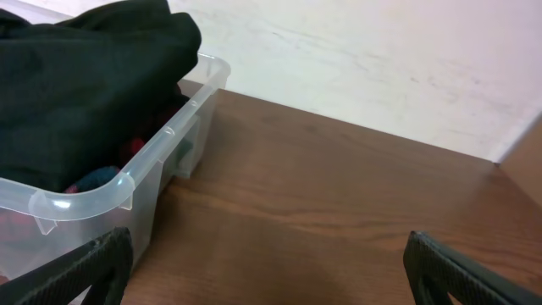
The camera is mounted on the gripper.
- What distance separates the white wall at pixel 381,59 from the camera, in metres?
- It's about 0.549 m away.
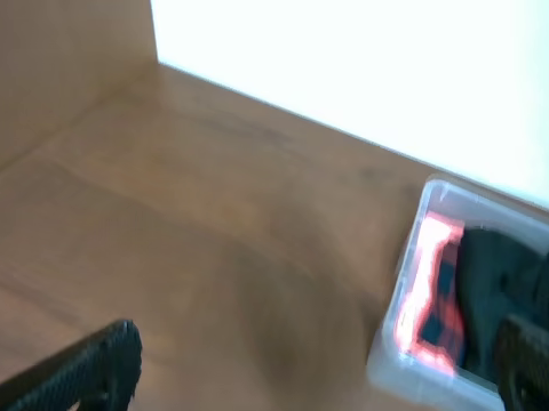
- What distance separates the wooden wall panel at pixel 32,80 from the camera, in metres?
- It's about 0.596 m away.
